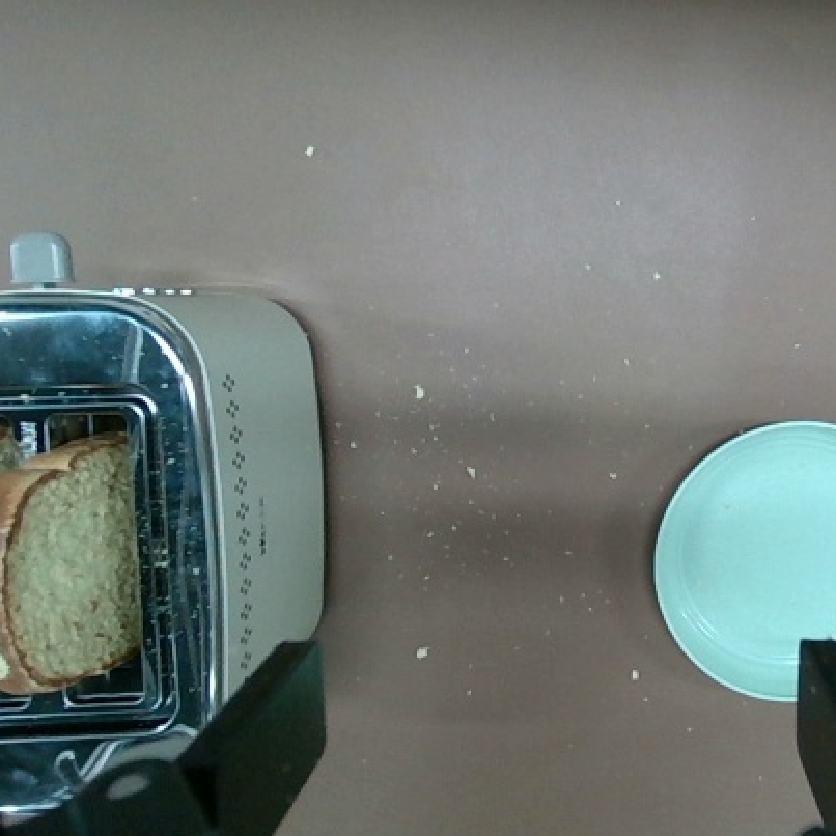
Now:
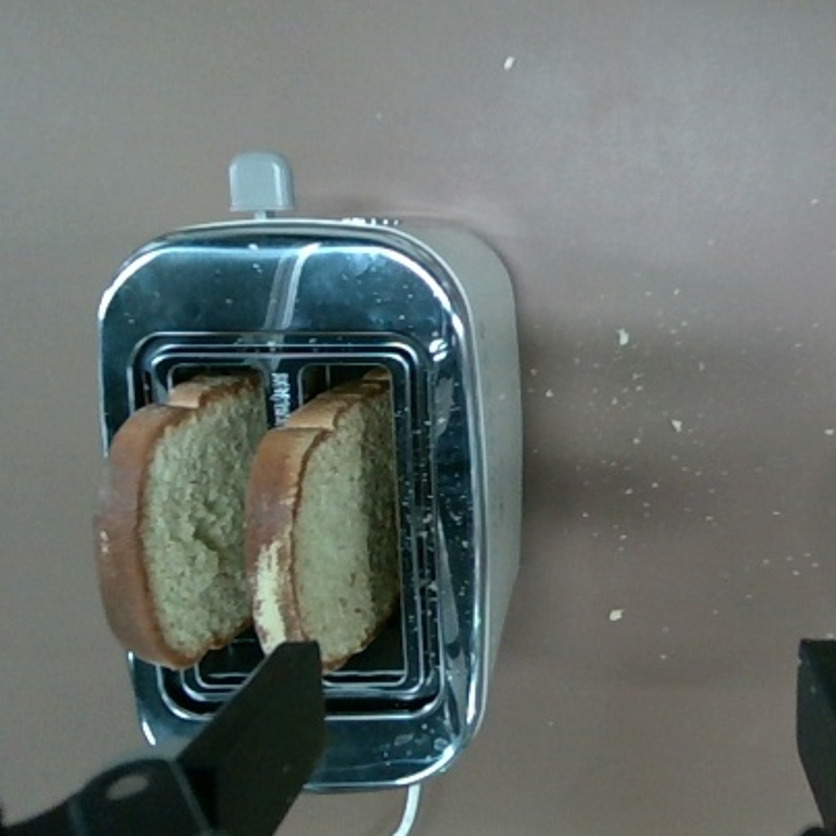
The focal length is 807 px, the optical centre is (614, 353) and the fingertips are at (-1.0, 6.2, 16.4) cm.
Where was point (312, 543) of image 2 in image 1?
[34, 569]
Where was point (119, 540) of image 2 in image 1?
out of view
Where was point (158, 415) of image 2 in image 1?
out of view
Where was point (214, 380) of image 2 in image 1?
out of view
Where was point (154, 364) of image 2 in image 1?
out of view
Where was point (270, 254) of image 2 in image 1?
[18, 319]
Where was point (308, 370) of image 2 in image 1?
[60, 419]
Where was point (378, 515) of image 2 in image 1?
[131, 549]
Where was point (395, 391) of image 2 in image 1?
[133, 436]
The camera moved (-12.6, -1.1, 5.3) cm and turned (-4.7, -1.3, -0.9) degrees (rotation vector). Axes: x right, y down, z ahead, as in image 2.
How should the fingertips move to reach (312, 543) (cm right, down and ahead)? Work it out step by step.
Match in image 1: (34, 569)
Lens distortion: small
Corrected for the turn = (34, 569) rotated by (4.7, 1.3, 0.9) degrees = (68, 488)
Disparity in x = 68 - 312 = -244 px
Pixels from centre = 68 - 614 = -546 px
Depth = (focal length * move right - pixels from centre * move ahead) / disparity = (807 * (-12.6) - (-546) * 5.3) / (-244) = (-10168.2 - (-2893.8)) / (-244) = -7274.4 / (-244) = 29.8 cm
Right of the camera = (x - centre x) * depth / focal length = (312 - 614) * 29.8 / 807 = -11.2 cm
Down from the camera = (y - centre y) * depth / focal length = (543 - 353) * 29.8 / 807 = 7.0 cm
Offset = (right, down, depth) - fingertips = (-11.2, 7.0, 29.8) - (-1.0, 6.2, 16.4) = (-10.2, 0.8, 13.4) cm
Between the fingers? no
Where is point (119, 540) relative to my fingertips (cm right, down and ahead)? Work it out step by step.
Match in image 1: out of view, so can't triangulate
Depth by eye: about 27.5 cm
Right of the camera: about -17.1 cm
Down from the camera: about 6.5 cm
Offset = (right, down, depth) - fingertips = (-17.1, 6.5, 27.5) - (-1.0, 6.2, 16.4) = (-16.1, 0.3, 11.1) cm
Between the fingers? no
